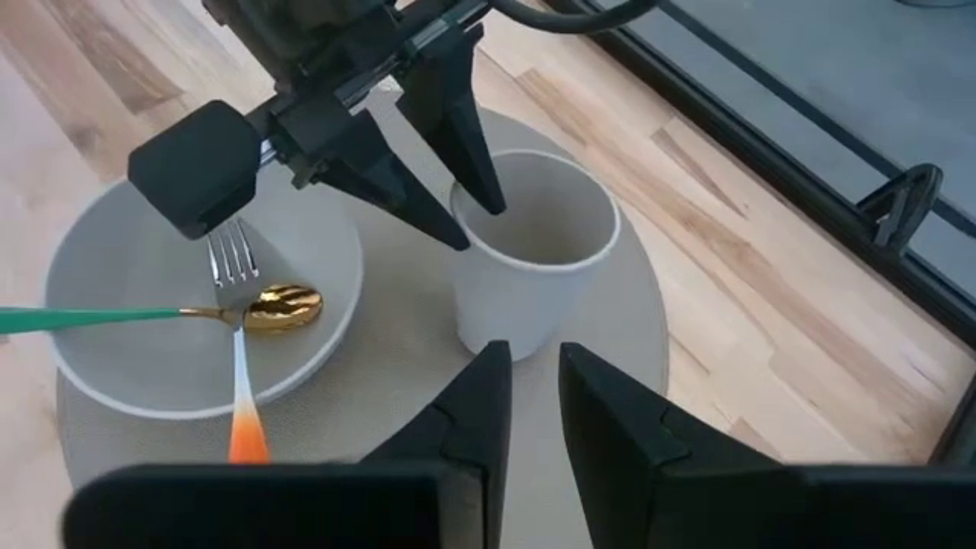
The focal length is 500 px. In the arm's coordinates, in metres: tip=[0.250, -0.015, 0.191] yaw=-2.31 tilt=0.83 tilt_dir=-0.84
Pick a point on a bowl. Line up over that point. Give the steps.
Bowl: at (107, 359)
Spot straight below the gripper: (471, 463)
Gap right in the picture ≈ -0.185 m
Gap up in the picture ≈ 0.040 m
Picture right, in the arm's axes = (cos(yaw), sin(yaw)) = (cos(-2.31), sin(-2.31)) = (-0.674, -0.739)
Picture up, in the arm's axes = (-sin(yaw), cos(yaw)) = (0.739, -0.674)
Move = gap right · picture right + gap up · picture up = -0.185 · (-0.674, -0.739) + 0.040 · (0.739, -0.674) = (0.154, 0.110) m
Target = tip + move = (0.250, -0.015) + (0.154, 0.110) = (0.404, 0.095) m
Length of the move = √(0.154² + 0.110²) = 0.189 m
Lined up before moving (within 0.02 m)? 0.189 ≥ 0.02, so no
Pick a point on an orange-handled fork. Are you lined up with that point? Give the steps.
Orange-handled fork: at (237, 327)
Spot straight below the gripper: (471, 463)
Gap right in the picture ≈ -0.139 m
Gap up in the picture ≈ 0.069 m
Picture right, in the arm's axes = (cos(yaw), sin(yaw)) = (cos(-2.31), sin(-2.31)) = (-0.674, -0.739)
Picture up, in the arm's axes = (-sin(yaw), cos(yaw)) = (0.739, -0.674)
Move = gap right · picture right + gap up · picture up = -0.139 · (-0.674, -0.739) + 0.069 · (0.739, -0.674) = (0.145, 0.056) m
Target = tip + move = (0.250, -0.015) + (0.145, 0.056) = (0.395, 0.041) m
Length of the move = √(0.145² + 0.056²) = 0.155 m
Lined up (within 0.02 m)? 0.155 ≥ 0.02, so no
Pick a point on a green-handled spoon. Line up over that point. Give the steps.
Green-handled spoon: at (282, 310)
Spot straight below the gripper: (471, 463)
Gap right in the picture ≈ -0.114 m
Gap up in the picture ≈ 0.081 m
Picture right, in the arm's axes = (cos(yaw), sin(yaw)) = (cos(-2.31), sin(-2.31)) = (-0.674, -0.739)
Picture up, in the arm's axes = (-sin(yaw), cos(yaw)) = (0.739, -0.674)
Move = gap right · picture right + gap up · picture up = -0.114 · (-0.674, -0.739) + 0.081 · (0.739, -0.674) = (0.137, 0.030) m
Target = tip + move = (0.250, -0.015) + (0.137, 0.030) = (0.387, 0.015) m
Length of the move = √(0.137² + 0.030²) = 0.140 m
Lined up before moving (within 0.02 m)? 0.140 ≥ 0.02, so no
